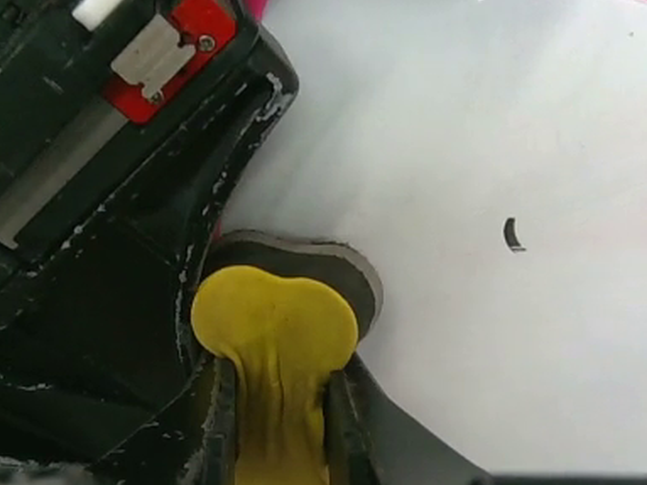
Comparing how far the yellow eraser at (277, 332) and point (195, 468) are from the camera, the farther is the yellow eraser at (277, 332).
Comparing how far point (195, 470) and point (318, 289) are from the camera, the farther is point (318, 289).
Comparing how far point (303, 479) and point (406, 394) are from the camera, the farther is point (406, 394).
The range from the camera to point (252, 293) is 0.12 m.
The z-distance from the camera to point (306, 301) is 0.12 m.
